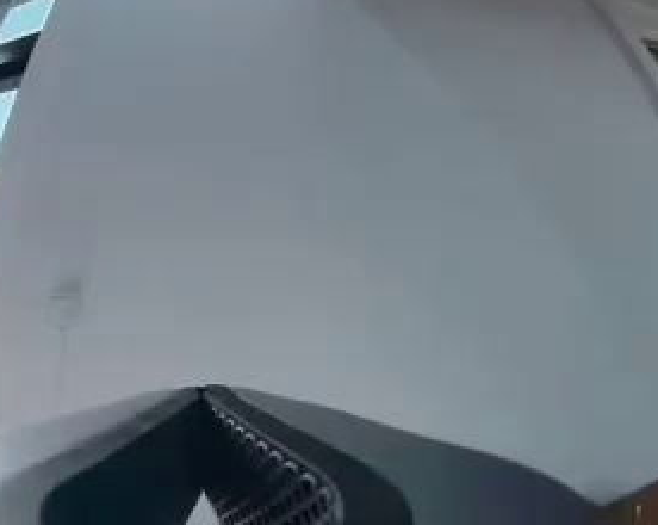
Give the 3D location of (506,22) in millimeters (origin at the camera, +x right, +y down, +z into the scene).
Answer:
(651, -765, 1079)

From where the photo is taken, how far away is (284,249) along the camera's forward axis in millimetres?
812

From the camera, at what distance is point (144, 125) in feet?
2.826

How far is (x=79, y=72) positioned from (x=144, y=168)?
0.513 metres

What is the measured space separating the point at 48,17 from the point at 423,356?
177.7cm

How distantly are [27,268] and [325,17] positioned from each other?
117.5 cm

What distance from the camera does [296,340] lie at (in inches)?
30.15

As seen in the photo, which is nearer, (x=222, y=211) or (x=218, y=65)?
(x=222, y=211)

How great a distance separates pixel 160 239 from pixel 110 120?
43.1cm

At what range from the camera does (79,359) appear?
702 millimetres

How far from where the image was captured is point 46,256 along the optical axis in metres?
0.746

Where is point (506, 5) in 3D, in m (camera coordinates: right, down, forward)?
(0.688, -0.856, 1.105)

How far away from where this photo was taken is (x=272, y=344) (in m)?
0.758

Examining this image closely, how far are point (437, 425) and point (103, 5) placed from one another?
5.613 feet

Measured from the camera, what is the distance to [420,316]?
0.802m

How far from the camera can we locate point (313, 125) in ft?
2.957

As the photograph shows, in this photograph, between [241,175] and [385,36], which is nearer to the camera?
[241,175]

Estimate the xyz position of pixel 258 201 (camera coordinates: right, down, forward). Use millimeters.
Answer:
(-162, -143, 835)

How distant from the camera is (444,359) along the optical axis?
0.783 meters

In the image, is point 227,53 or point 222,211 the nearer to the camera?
point 222,211

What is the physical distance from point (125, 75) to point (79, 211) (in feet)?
1.575
